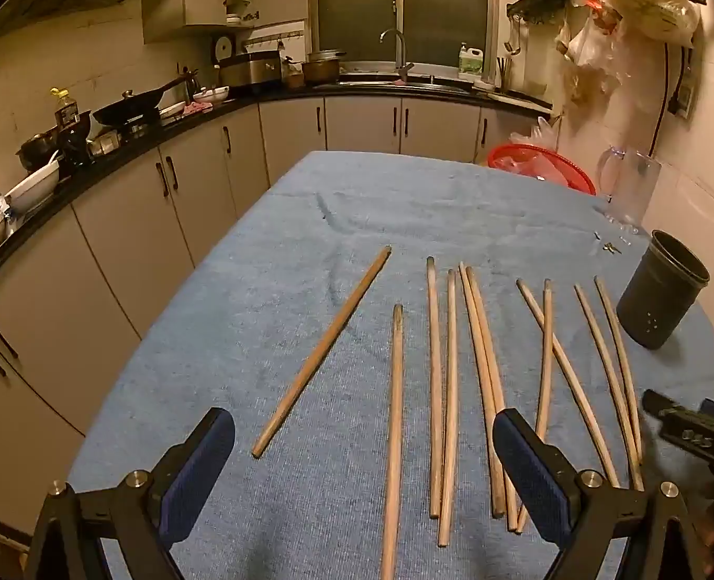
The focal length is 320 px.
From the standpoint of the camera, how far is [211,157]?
3.785 feet

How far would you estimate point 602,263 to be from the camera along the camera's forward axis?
34.4 cm

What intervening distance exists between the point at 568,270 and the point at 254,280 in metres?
0.35

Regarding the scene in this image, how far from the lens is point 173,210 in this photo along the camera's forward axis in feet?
3.26

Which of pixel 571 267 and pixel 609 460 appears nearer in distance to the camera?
pixel 609 460

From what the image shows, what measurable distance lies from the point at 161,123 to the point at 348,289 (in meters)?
1.28

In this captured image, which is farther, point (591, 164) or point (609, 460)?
point (591, 164)

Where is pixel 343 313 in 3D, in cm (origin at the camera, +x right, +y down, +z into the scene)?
(-1.2, 2.0, 27.0)

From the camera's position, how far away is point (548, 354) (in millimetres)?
231

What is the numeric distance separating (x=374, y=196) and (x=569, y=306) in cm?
29.8

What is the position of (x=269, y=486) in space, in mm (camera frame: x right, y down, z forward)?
(-53, 115, 160)

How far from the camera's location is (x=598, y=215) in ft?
1.52

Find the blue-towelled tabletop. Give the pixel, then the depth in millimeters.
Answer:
(268, 297), 287 millimeters

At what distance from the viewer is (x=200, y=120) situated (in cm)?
102.0

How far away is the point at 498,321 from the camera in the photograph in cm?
26.4

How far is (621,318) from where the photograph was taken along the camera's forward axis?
26.1 cm

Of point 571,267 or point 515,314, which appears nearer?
point 515,314

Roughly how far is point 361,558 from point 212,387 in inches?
6.16
